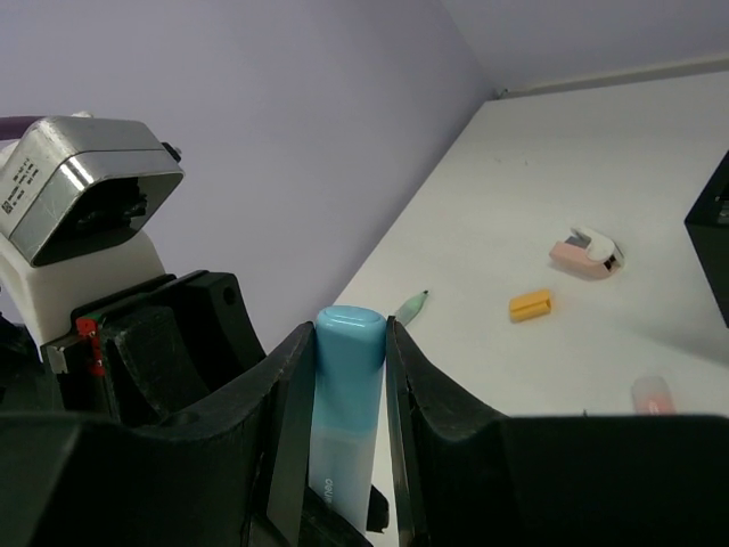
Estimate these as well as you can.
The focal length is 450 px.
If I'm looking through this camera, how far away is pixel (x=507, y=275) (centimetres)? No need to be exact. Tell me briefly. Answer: Measured from the camera, pixel (x=507, y=275) is 51 cm away.
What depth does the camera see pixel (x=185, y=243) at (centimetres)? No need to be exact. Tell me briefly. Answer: In this image, the depth of pixel (x=185, y=243) is roughly 61 cm.
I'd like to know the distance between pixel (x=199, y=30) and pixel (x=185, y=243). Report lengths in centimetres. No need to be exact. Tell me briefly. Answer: distance from pixel (x=199, y=30) to pixel (x=185, y=243) is roughly 27 cm
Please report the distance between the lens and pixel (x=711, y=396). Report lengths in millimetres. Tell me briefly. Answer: From the lens, pixel (x=711, y=396) is about 313 mm away.
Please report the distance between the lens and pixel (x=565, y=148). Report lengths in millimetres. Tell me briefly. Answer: The distance from the camera to pixel (x=565, y=148) is 563 mm.
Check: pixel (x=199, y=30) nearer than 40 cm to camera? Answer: No.
